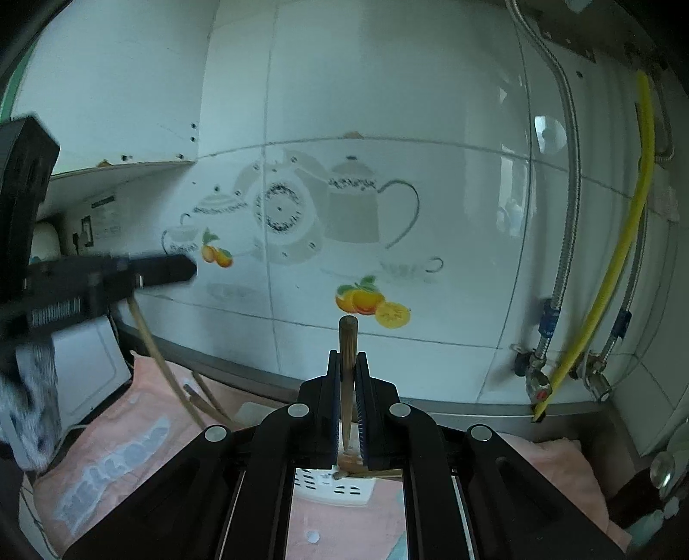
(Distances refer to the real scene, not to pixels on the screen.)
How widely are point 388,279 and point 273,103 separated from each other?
0.277 m

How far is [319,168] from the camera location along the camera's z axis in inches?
11.50

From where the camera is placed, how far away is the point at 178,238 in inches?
15.07

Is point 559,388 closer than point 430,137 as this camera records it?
No

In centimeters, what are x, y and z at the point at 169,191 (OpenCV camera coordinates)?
(-29.5, -17.1, 35.4)

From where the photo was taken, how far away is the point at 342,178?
29.1 cm

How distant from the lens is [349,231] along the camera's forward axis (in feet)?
1.028

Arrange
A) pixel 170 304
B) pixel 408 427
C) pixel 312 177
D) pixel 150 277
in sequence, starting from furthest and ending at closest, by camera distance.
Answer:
pixel 170 304 → pixel 312 177 → pixel 150 277 → pixel 408 427

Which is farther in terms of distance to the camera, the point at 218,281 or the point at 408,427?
the point at 218,281

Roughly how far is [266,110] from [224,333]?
36.4cm

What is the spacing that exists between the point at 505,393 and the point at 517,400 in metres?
0.036

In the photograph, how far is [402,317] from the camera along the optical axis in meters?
0.338

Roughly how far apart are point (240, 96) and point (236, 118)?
0.035 meters

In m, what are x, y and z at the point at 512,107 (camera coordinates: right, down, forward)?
(0.197, -0.216, 0.203)

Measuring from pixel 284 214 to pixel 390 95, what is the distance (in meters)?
0.199

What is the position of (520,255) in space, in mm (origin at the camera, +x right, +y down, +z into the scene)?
(216, -46, 269)

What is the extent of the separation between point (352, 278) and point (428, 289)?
97mm

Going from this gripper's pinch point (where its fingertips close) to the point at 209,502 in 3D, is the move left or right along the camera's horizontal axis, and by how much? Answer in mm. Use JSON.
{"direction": "left", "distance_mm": 34}

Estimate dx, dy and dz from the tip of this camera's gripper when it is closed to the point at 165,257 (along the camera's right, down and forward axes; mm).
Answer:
(-107, -58, 2)

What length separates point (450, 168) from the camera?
0.255 meters

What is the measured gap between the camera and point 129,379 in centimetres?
49.0

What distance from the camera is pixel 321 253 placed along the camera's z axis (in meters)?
0.333

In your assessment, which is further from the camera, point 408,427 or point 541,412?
point 541,412

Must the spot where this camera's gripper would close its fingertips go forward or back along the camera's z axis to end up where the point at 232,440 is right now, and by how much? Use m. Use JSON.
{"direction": "back", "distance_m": 0.064}

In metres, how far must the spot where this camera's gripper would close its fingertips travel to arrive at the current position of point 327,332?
0.249

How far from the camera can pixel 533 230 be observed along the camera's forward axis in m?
0.252

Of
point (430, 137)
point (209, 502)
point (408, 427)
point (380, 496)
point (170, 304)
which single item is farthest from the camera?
point (170, 304)
